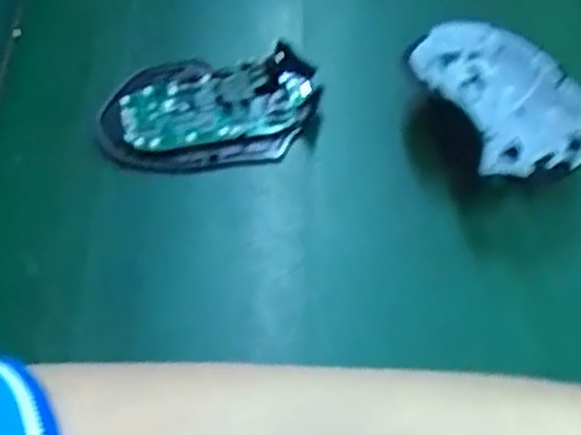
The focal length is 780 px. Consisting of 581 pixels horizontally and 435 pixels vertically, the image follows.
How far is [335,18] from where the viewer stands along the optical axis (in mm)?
460

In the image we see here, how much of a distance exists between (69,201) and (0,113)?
2.85 inches

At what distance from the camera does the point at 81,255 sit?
1.301 ft

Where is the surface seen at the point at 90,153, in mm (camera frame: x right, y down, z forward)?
(-108, -35, 414)

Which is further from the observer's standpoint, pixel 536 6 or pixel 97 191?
pixel 536 6

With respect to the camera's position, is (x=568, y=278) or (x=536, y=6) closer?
(x=568, y=278)

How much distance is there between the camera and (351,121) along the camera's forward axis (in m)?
0.419

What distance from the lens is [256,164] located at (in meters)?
0.404

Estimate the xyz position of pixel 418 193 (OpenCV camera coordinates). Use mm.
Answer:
(64, -13, 401)

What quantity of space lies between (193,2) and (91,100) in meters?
0.091

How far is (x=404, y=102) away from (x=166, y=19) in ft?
0.490

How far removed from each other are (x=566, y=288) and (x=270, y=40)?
0.201 meters

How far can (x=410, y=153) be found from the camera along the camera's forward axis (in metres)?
0.411

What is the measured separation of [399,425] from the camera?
0.167 m

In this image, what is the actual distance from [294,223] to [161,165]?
7.5 cm

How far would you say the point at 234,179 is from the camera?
1.315 ft

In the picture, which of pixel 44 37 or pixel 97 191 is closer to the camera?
pixel 97 191

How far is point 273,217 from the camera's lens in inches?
15.55

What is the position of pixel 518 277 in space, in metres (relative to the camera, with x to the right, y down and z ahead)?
(0.112, 0.030, 0.394)

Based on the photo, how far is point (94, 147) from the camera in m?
0.415

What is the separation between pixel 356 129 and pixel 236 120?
0.063 meters
